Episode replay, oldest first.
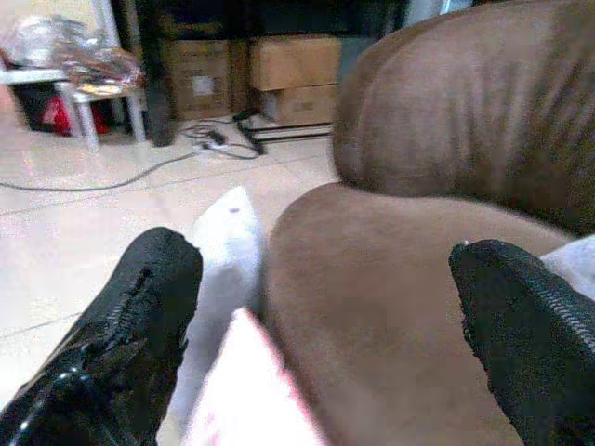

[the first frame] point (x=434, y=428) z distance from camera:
326 mm
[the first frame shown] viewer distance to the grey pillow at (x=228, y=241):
544 mm
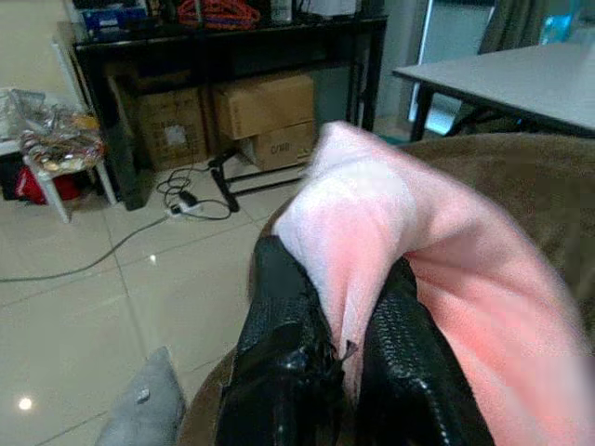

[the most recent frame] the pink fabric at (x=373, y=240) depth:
66 mm
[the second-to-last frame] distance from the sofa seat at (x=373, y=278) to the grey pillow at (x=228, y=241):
213 mm
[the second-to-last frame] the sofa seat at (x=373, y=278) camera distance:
464 mm
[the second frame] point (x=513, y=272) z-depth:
104 mm
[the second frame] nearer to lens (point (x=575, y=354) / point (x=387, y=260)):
point (x=387, y=260)
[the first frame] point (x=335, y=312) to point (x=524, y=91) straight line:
507 mm
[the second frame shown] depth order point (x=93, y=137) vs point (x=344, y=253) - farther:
point (x=93, y=137)
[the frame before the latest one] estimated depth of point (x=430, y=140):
656 mm
